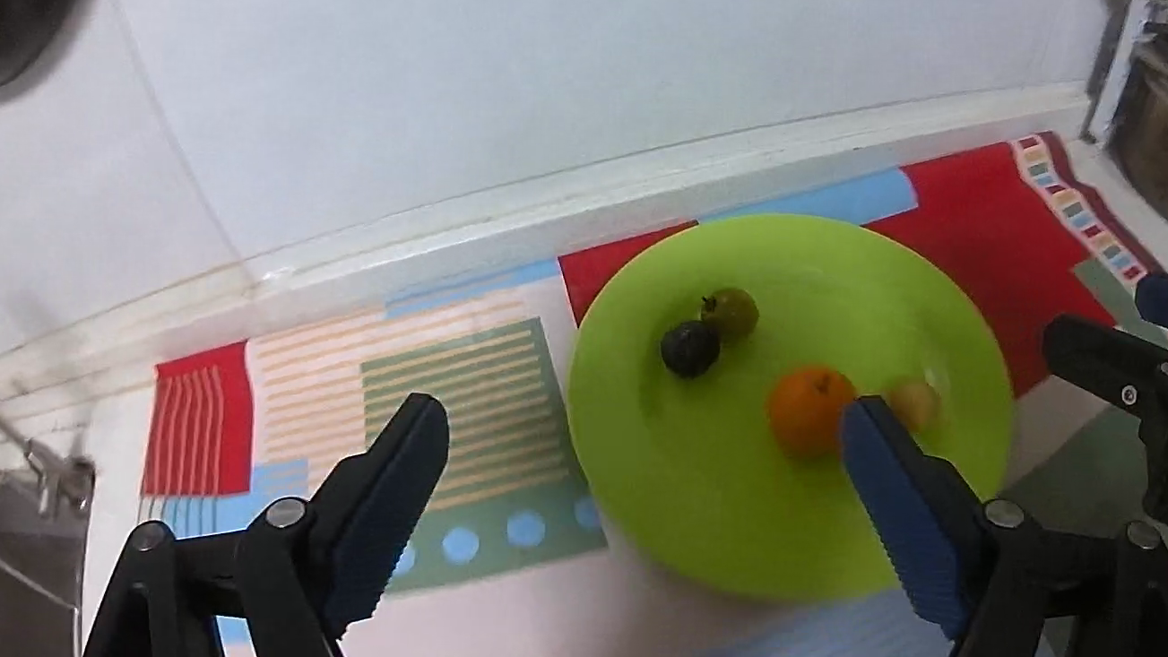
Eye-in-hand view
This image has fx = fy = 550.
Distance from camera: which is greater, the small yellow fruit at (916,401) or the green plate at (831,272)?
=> green plate
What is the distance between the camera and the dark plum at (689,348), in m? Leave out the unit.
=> 0.248
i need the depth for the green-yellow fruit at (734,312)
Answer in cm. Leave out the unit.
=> 26.0
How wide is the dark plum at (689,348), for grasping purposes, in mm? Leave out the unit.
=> 29
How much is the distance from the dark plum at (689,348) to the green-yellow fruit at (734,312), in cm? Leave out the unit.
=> 3.0
